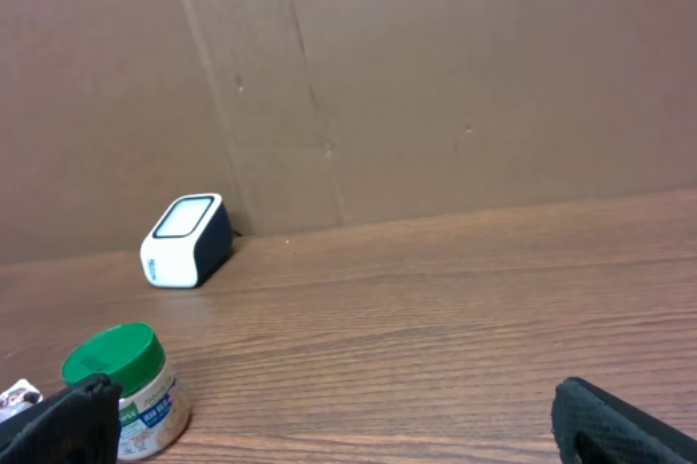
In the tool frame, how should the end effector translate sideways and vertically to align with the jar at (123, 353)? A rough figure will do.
Left by 163mm and down by 135mm
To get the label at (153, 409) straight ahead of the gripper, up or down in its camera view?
Down
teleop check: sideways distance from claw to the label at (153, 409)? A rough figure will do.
Left by 144mm
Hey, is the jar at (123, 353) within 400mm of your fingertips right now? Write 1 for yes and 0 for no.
1
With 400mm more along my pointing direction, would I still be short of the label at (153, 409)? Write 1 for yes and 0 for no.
0
